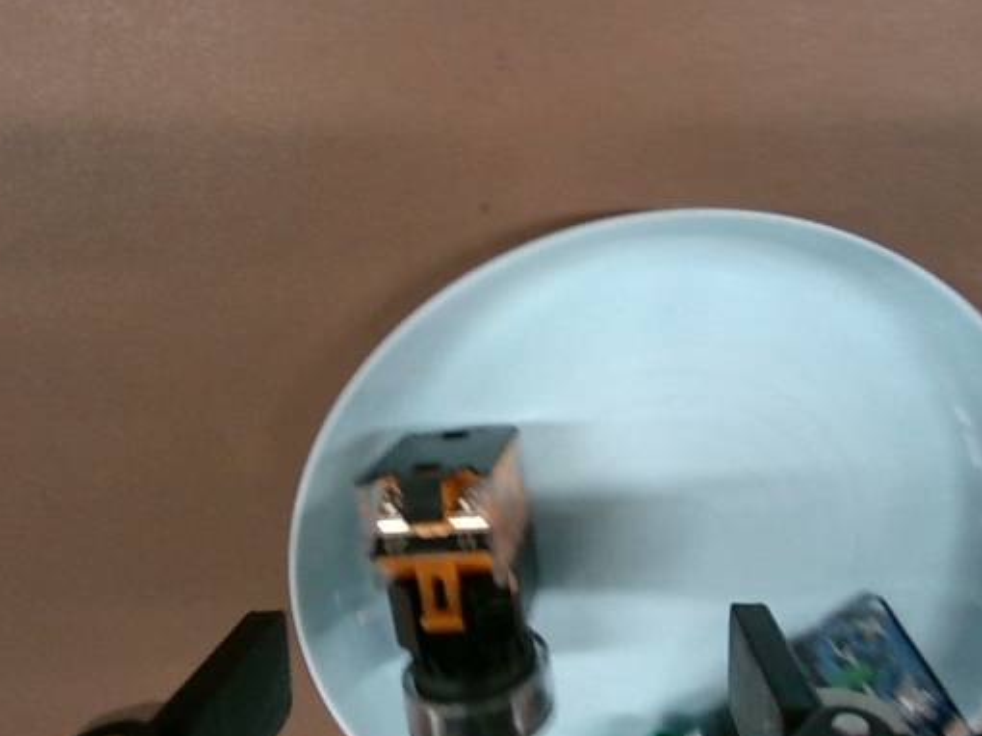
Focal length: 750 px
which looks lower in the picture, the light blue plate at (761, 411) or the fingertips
the fingertips
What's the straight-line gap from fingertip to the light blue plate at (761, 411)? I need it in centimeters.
7.6
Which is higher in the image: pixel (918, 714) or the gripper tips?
the gripper tips
